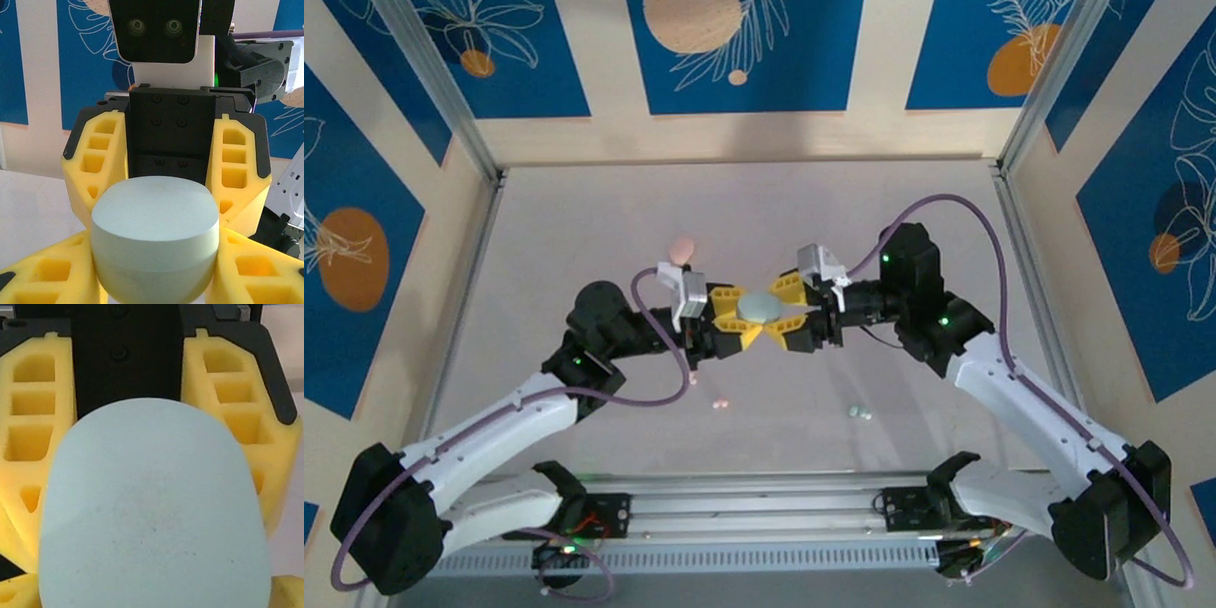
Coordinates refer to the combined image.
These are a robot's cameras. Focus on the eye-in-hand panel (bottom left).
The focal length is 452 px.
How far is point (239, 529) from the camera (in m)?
0.082
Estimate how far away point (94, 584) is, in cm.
7.5
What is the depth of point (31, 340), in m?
0.128
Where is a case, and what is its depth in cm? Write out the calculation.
Position in the image: (152, 561)
Edge pixels: (39, 551), (267, 551)
Span in pixels = 267 - 39 = 228 px
True span: about 4.0 cm
Depth = focal length * true span / span in pixels = 452 * 4.0 / 228 = 7.9 cm
